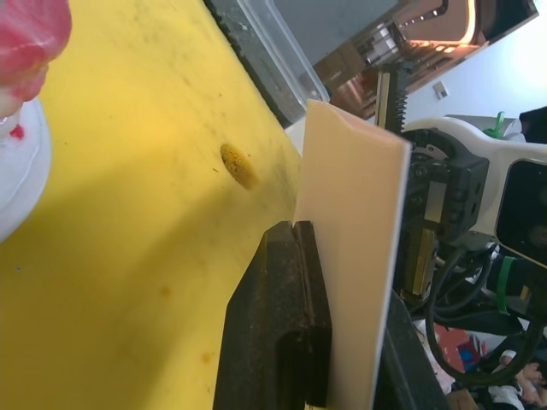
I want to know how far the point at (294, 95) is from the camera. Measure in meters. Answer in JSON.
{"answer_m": 0.381}
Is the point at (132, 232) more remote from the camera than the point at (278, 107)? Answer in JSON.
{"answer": false}
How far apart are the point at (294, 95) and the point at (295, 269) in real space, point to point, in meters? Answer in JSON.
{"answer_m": 0.343}
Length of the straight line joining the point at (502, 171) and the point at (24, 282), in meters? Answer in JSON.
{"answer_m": 0.196}
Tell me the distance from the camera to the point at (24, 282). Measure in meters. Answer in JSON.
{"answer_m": 0.112}
